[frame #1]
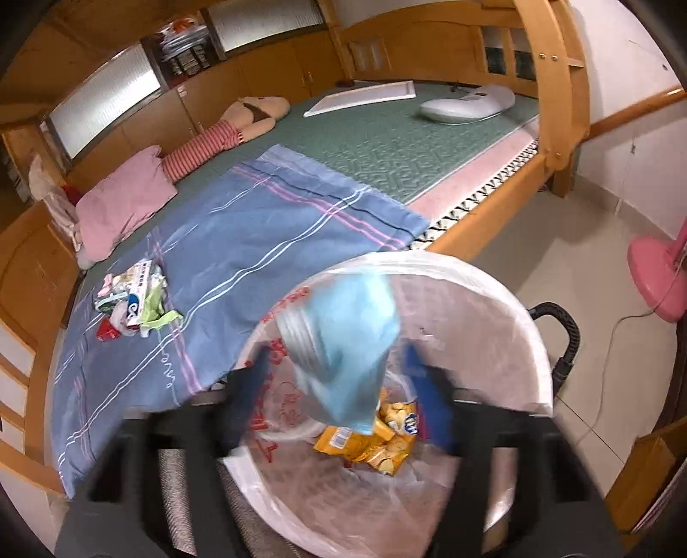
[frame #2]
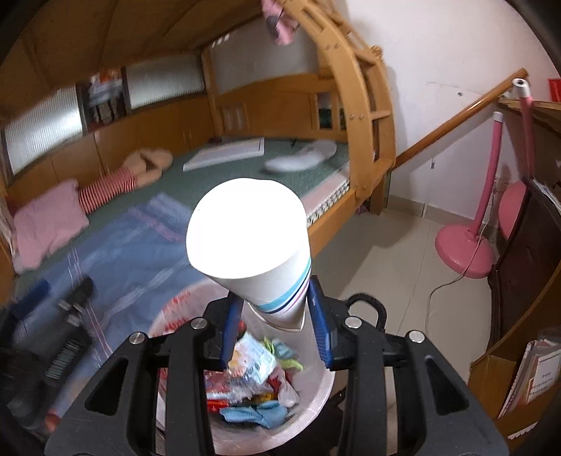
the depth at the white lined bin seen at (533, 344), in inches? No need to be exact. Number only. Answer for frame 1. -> 6
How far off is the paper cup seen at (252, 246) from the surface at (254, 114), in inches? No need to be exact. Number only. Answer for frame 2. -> 64
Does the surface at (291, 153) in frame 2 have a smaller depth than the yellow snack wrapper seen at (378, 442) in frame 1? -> No
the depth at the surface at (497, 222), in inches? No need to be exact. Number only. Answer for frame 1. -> 18
